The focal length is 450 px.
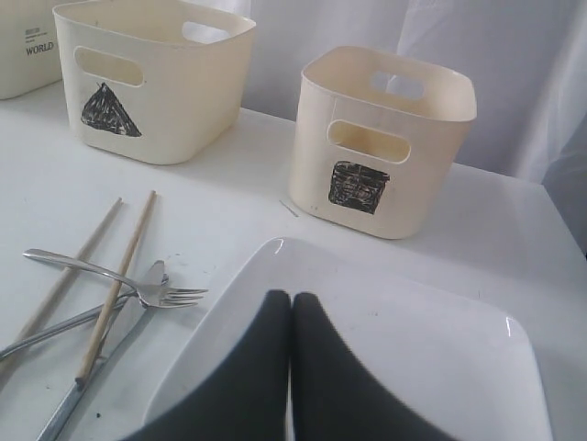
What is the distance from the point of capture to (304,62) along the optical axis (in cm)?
74.9

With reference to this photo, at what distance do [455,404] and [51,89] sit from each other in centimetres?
68.0

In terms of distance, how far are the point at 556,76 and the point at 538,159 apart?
0.429 feet

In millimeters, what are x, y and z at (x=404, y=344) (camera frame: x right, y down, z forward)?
(86, 109, 348)

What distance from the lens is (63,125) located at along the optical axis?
596 millimetres

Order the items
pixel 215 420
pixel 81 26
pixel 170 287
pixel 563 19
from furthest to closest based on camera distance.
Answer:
pixel 563 19 > pixel 81 26 > pixel 170 287 > pixel 215 420

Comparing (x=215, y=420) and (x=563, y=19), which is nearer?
(x=215, y=420)

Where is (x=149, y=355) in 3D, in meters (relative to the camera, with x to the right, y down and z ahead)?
(-0.098, 0.105, 0.311)

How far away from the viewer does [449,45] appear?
69.3 cm

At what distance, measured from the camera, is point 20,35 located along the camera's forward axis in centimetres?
58.8

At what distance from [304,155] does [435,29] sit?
37.3 cm

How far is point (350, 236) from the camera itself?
469 millimetres

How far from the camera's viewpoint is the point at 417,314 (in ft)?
1.232

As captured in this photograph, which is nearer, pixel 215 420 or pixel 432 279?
pixel 215 420

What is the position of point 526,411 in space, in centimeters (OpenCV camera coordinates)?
(15.7, 14.0, 30.6)

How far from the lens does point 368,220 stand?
46.3cm

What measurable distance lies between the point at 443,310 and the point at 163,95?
13.70 inches

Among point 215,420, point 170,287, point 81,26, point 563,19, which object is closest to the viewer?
point 215,420

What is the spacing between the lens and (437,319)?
14.69 inches

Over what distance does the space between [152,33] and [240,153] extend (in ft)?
0.764

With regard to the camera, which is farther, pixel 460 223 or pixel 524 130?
pixel 524 130

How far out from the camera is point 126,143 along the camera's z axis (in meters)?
0.529

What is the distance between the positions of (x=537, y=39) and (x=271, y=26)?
0.401 meters
